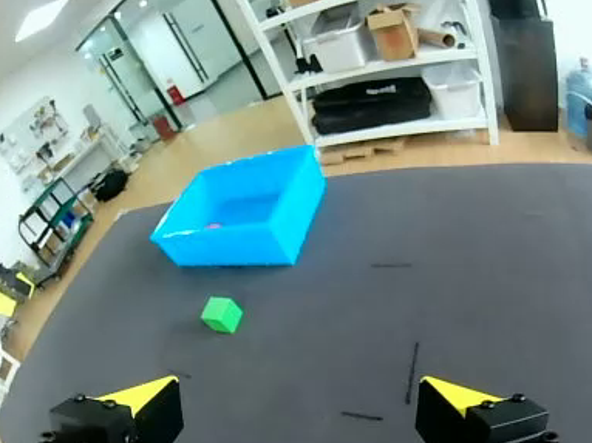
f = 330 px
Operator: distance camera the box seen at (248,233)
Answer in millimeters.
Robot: 371 mm
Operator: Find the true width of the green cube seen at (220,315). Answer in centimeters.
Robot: 4.8 cm
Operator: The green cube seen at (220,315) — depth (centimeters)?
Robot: 35.3 cm
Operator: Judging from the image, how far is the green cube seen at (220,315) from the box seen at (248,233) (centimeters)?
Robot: 9.8 cm
